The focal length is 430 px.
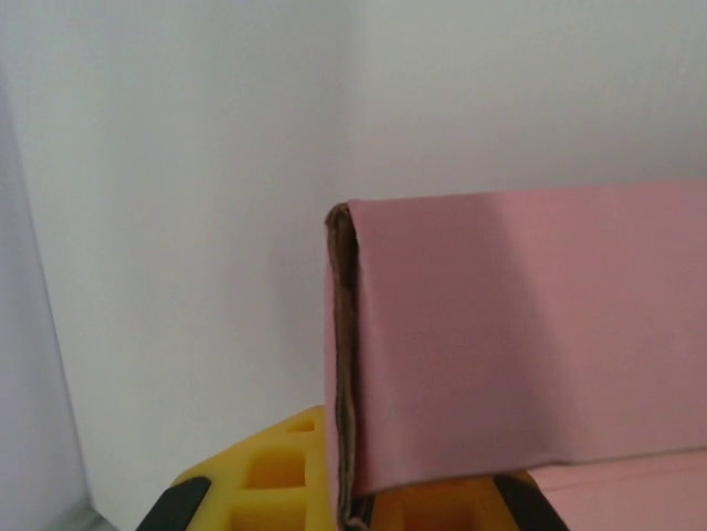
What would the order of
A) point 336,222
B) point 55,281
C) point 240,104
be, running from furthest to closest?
1. point 55,281
2. point 240,104
3. point 336,222

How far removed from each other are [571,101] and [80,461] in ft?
1.775

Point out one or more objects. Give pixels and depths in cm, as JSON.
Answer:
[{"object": "broad pink panel", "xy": [530, 332], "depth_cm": 5.7}]

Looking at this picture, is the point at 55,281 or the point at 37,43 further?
the point at 55,281

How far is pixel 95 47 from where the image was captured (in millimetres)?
274

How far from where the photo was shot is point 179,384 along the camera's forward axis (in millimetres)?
333

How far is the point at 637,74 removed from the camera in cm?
15.2

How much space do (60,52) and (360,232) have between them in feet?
1.099

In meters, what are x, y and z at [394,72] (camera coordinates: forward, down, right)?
(0.192, -0.086, 0.020)

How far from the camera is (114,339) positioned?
35.8 cm

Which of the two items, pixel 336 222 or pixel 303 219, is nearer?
pixel 336 222

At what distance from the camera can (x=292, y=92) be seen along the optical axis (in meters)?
0.219

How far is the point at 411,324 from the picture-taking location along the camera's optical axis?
2.17 inches

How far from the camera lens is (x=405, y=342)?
2.12 inches

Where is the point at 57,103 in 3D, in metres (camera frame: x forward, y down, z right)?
(0.308, -0.116, -0.209)

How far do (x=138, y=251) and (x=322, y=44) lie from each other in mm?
200

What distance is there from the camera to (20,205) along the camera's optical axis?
1.207 feet

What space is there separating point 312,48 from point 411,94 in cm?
5.6
